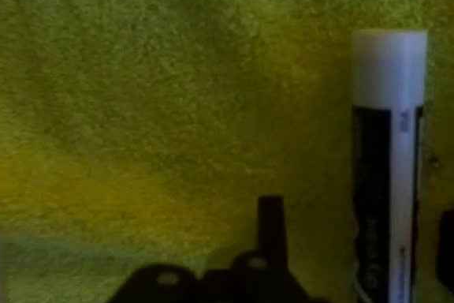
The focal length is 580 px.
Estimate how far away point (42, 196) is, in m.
0.20
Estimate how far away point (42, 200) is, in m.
0.20
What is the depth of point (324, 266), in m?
0.17
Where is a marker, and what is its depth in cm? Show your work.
Pixel: (388, 195)
Edges: (351, 193), (417, 195)
Apparent span = sqrt((417 - 351)^2 + (195 - 193)^2) = 66 px
Actual span ≈ 1.6 cm
Depth = focal length * actual span / apparent span = 580 * 1.6 / 66 = 14.1 cm
